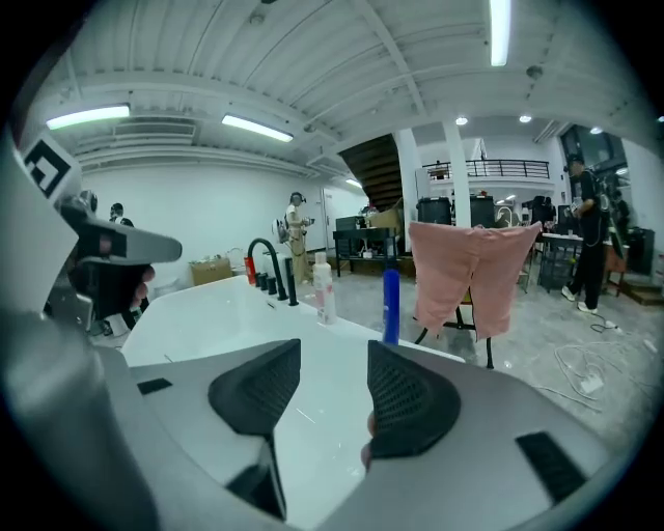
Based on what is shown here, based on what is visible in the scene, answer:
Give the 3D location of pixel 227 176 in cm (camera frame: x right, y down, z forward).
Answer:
(-223.6, -176.8, 266.9)

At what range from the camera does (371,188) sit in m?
4.148

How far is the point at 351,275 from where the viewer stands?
3029 millimetres

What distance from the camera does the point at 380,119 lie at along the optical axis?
2228mm

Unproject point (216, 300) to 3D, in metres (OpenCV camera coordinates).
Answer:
(-0.762, 0.251, 0.854)

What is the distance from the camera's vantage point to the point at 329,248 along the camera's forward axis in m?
5.312

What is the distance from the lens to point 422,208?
2.429m

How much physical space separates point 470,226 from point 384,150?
7.953 feet

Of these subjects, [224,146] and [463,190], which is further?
[224,146]

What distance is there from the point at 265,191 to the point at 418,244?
12.246ft

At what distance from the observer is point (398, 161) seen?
3.080 metres

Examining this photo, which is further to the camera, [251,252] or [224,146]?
[224,146]

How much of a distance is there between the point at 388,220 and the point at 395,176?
167.0cm

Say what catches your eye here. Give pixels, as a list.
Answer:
- blue bottle (390, 304)

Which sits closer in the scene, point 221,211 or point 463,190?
point 463,190

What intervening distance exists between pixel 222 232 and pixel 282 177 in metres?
2.074

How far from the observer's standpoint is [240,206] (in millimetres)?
2976

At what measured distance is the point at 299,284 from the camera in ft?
9.024
